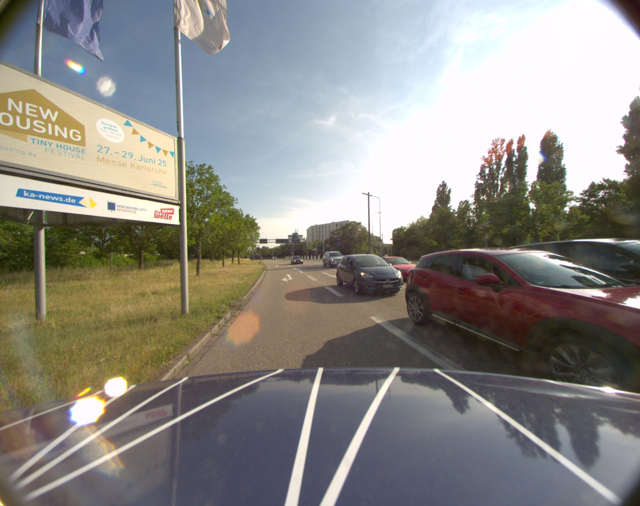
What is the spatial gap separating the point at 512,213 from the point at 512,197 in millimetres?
2020

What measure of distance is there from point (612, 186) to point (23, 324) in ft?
207

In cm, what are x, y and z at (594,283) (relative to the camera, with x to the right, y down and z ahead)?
(349, 36, 287)

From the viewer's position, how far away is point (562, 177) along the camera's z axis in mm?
43111

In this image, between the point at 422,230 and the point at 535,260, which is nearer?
the point at 535,260

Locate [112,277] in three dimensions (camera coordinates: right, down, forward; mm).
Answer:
(-14305, 1495, 15402)

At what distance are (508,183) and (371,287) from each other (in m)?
64.6

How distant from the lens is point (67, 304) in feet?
28.6

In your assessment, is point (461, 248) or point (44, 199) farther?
point (461, 248)

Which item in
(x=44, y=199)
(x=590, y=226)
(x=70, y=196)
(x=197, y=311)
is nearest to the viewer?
(x=44, y=199)

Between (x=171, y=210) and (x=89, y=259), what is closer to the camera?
(x=171, y=210)

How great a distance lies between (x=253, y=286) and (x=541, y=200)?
3726 centimetres

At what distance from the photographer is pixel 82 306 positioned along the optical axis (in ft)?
27.0

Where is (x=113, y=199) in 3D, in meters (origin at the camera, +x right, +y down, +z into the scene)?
(-4.00, -1.09, 4.33)

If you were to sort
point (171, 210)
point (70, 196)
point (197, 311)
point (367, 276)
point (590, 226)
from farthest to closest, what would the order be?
point (590, 226), point (367, 276), point (197, 311), point (171, 210), point (70, 196)

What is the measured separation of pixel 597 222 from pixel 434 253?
26524 mm

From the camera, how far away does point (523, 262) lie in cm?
314

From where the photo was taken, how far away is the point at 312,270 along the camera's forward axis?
22320 millimetres

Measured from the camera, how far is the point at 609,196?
120ft

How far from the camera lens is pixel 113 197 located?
14.2ft

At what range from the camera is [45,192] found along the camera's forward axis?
3.92 metres

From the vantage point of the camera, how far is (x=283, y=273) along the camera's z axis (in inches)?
799

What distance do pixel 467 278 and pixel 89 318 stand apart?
30.3 ft
